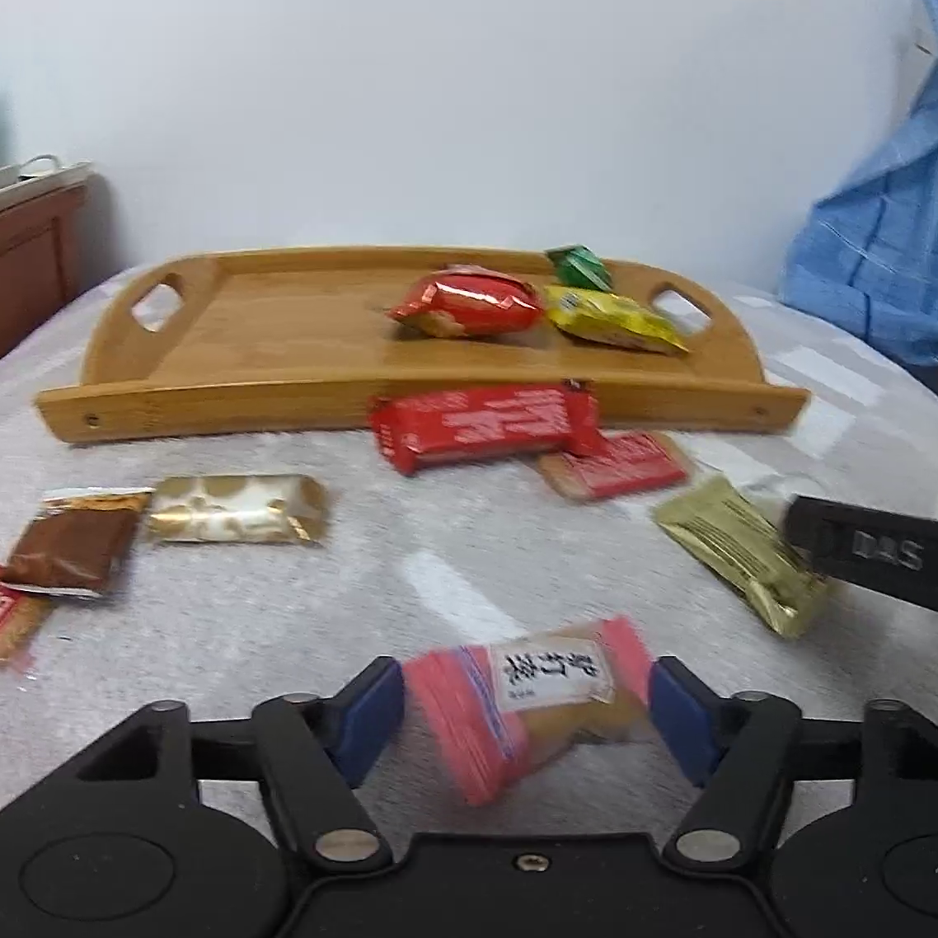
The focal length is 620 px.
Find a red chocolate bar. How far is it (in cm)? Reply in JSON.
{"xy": [481, 421], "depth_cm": 24.0}
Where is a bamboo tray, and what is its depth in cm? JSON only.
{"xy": [284, 340], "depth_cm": 31.1}
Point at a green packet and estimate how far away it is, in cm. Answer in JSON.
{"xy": [710, 518], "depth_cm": 23.3}
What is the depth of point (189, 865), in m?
0.050
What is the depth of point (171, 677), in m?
0.156
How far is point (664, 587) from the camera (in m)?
0.213
